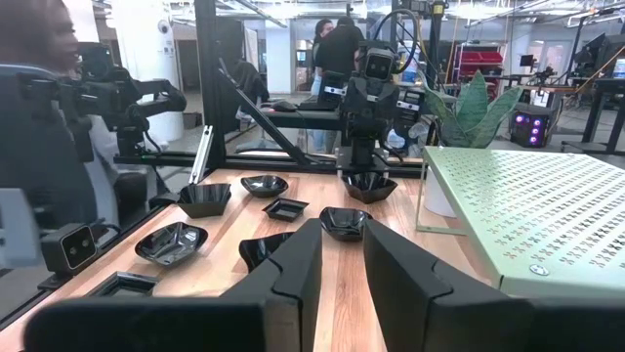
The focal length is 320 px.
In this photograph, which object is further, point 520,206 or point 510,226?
point 520,206

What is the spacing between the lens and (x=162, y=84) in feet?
3.080

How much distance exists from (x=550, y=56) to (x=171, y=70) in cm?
477.7

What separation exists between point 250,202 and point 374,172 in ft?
0.901

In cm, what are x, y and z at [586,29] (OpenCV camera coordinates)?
(346.7, -187.8, 399.5)

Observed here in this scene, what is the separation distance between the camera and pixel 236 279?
38.7cm

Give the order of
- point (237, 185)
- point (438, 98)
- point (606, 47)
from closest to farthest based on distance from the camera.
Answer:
point (438, 98) < point (237, 185) < point (606, 47)

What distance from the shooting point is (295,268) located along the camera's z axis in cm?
7.0

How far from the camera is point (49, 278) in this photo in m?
0.372

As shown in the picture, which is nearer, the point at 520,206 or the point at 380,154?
the point at 520,206

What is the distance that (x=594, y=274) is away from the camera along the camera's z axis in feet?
0.594

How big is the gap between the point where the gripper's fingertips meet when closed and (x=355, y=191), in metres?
0.508

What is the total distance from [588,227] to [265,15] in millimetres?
4558

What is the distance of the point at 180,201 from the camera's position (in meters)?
0.529

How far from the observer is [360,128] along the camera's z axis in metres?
0.711

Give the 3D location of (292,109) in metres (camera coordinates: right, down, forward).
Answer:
(-0.082, -0.278, 1.282)

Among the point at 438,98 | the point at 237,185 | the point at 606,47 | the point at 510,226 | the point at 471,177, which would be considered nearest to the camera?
the point at 510,226

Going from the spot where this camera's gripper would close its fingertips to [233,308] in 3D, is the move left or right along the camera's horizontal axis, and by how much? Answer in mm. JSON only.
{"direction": "left", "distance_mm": 19}

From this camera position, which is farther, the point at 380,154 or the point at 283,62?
the point at 283,62

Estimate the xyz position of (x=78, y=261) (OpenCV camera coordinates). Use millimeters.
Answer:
(-287, 102, 385)

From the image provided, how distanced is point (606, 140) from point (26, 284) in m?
5.842

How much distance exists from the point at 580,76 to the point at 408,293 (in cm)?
547.2

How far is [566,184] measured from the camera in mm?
325

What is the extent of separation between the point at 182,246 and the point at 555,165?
0.488 metres

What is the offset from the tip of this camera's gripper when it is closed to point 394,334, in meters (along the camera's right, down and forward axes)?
(0.010, 0.020, -0.031)

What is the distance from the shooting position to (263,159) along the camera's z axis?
0.834 metres

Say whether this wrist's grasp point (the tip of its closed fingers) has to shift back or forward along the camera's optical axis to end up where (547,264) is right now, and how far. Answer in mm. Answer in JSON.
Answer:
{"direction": "forward", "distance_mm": 80}
